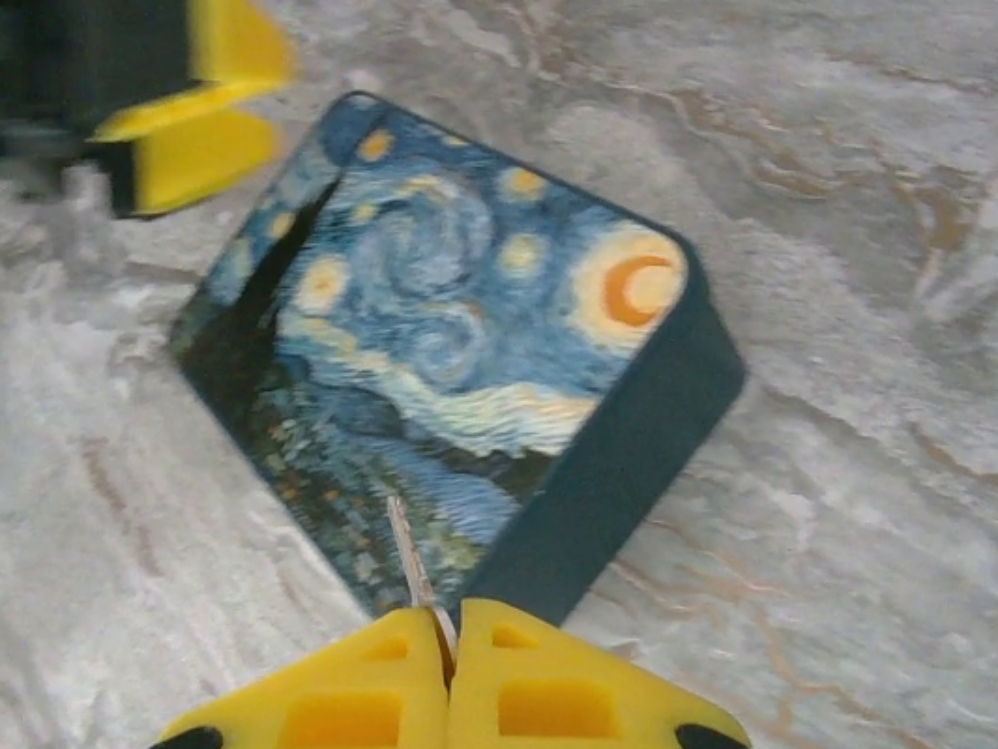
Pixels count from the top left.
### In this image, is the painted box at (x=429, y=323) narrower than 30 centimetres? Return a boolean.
true

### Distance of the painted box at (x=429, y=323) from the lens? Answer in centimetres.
21.6 centimetres

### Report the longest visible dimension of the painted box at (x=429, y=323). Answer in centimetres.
18.0 centimetres

